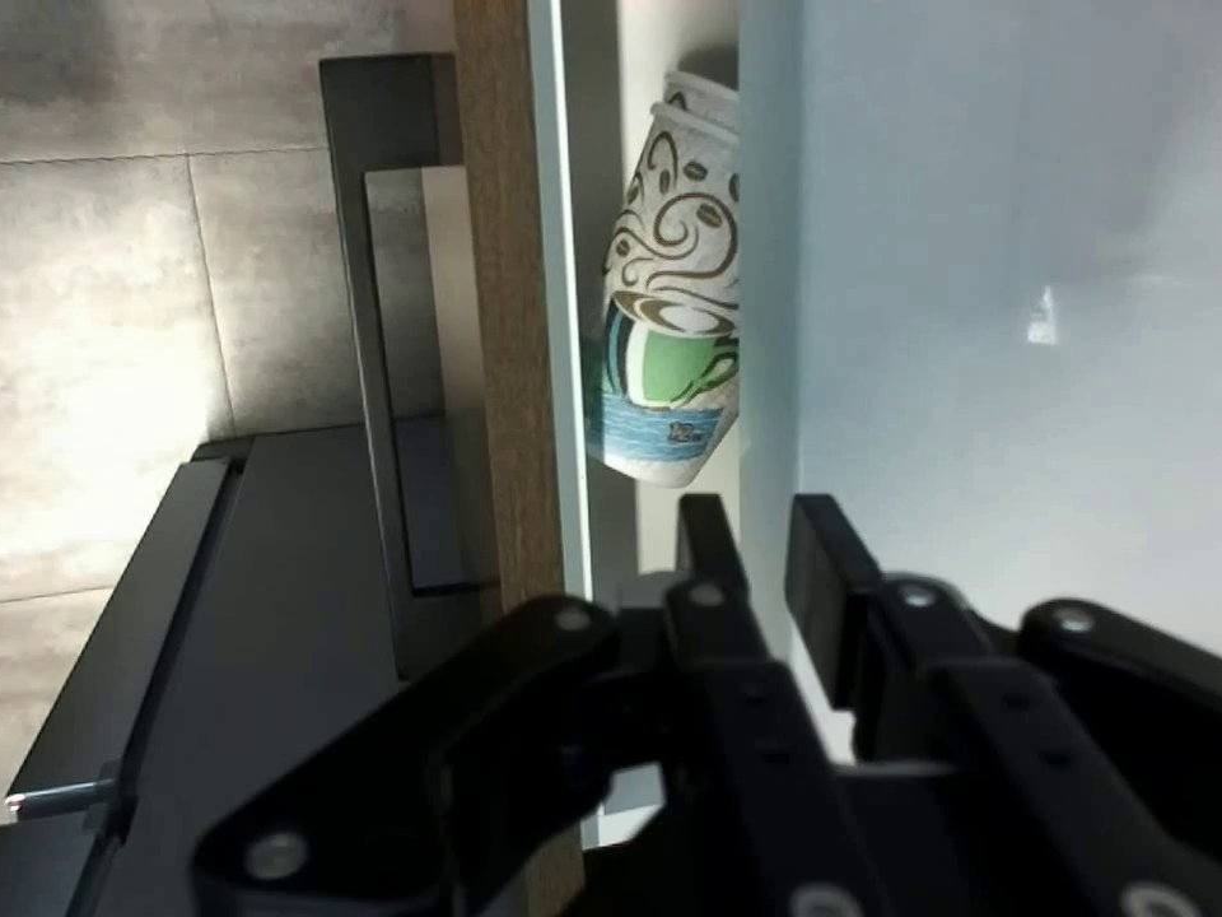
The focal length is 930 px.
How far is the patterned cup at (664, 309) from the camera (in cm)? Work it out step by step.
Actual size ≈ 12.3 cm
Opposite edges: (659, 484), (671, 106)
Size in the image = sqrt((671 - 659)^2 + (484 - 106)^2) = 378 px
Depth = focal length * actual size / size in the image = 930 * 12.3 / 378 = 30.3 cm
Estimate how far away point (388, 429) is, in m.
0.358
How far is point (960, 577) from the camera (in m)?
0.249
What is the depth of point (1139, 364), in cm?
24.0
